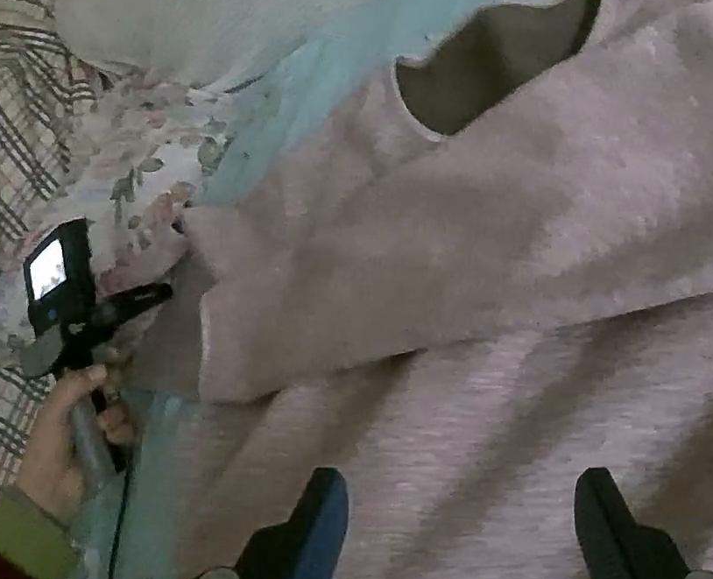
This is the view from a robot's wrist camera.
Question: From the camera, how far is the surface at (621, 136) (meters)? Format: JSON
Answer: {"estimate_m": 0.202}

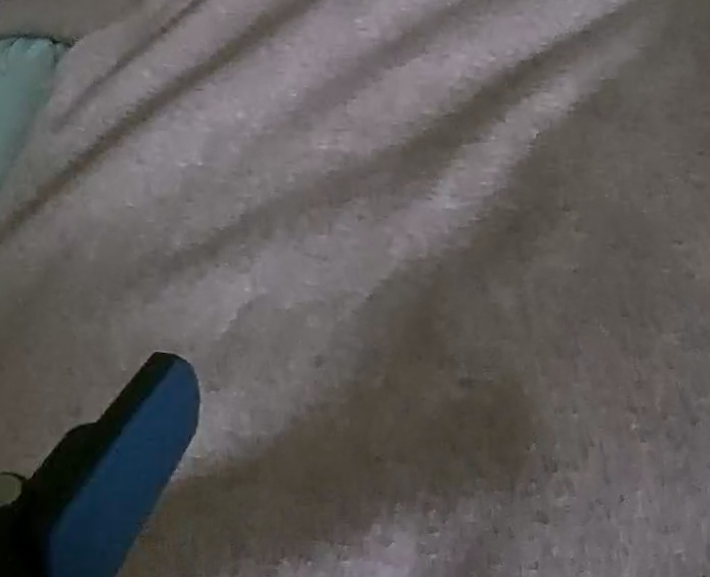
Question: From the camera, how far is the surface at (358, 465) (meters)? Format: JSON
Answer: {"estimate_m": 0.182}

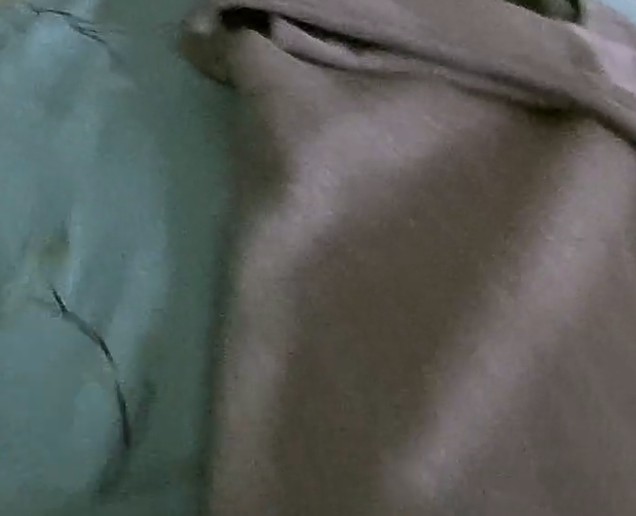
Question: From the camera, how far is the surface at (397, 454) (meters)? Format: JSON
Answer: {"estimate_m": 0.132}

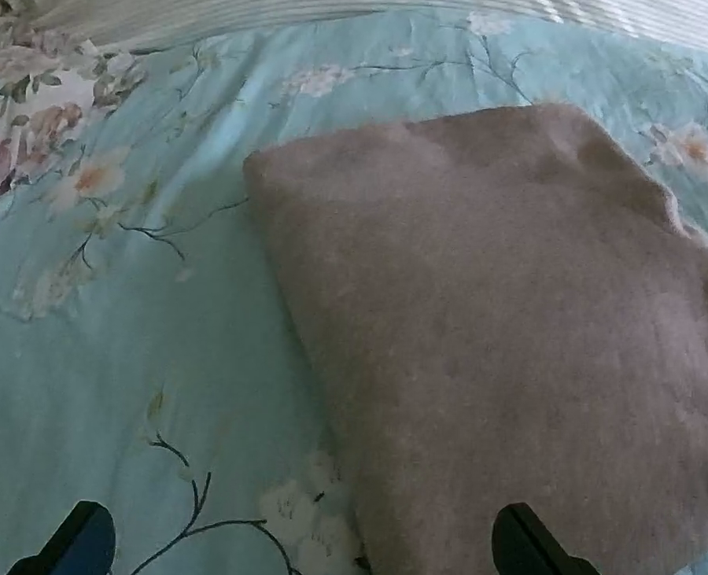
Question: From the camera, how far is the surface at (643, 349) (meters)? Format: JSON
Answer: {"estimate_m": 0.159}

